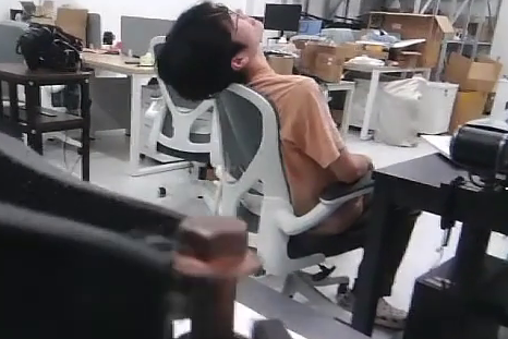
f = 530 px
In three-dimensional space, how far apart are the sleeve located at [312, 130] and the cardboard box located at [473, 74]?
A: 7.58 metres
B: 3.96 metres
B
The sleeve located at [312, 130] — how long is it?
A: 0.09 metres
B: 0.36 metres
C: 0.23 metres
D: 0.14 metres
C
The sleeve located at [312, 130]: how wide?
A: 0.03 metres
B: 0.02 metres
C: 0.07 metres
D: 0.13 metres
D
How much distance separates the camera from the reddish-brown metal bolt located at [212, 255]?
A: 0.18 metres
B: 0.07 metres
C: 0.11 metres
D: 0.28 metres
C
